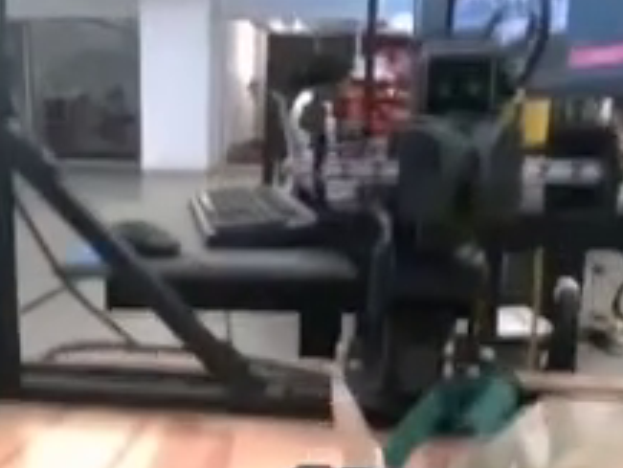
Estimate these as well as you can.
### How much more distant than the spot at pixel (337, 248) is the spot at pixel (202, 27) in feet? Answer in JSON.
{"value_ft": 13.2}

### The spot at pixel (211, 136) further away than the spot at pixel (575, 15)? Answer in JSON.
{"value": true}

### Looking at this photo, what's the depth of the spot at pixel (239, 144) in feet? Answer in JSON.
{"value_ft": 17.4}

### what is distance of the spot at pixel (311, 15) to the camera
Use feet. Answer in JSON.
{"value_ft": 17.2}

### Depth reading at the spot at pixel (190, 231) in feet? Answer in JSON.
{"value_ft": 4.0}

